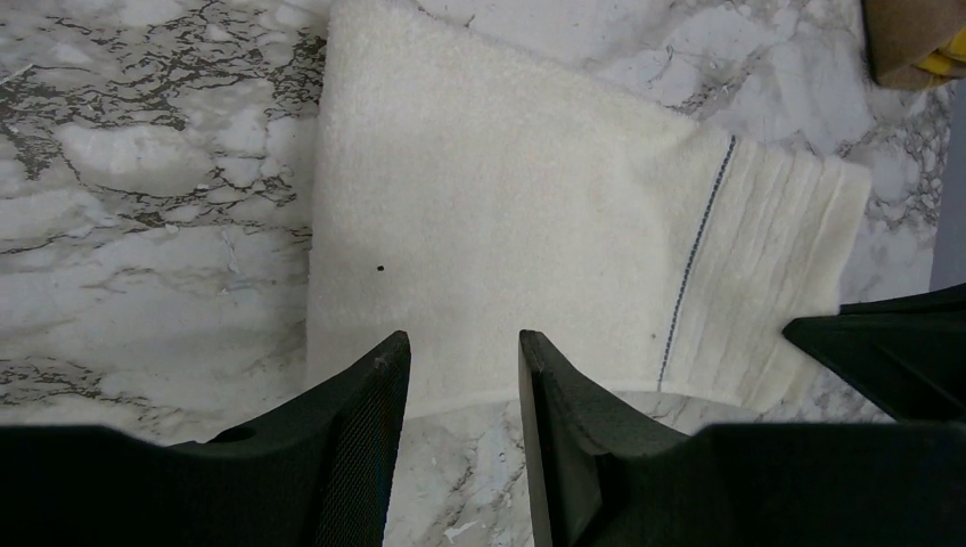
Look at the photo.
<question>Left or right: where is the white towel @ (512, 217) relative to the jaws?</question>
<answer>right</answer>
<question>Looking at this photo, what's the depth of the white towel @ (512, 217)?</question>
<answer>approximately 22.8 cm</answer>
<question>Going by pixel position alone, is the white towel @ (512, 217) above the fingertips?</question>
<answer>yes</answer>
